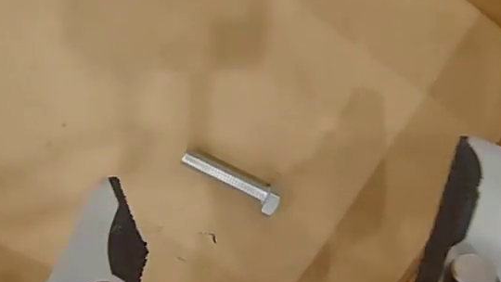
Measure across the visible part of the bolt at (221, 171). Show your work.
Physical span ≈ 4.0 cm
Edge pixels: (189, 151), (278, 207)
Apparent span = sqrt((278 - 189)^2 + (207 - 151)^2) = 105 px
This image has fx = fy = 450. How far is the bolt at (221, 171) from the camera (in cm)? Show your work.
Depth = focal length * physical span / apparent span = 450 * 4.0 / 105 = 17.1 cm
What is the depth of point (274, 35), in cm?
16.3
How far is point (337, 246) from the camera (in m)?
0.193
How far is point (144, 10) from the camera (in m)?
0.156
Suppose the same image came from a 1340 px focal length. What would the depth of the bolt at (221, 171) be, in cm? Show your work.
Depth = focal length * physical span / apparent span = 1340 * 4.0 / 105 = 51.0 cm
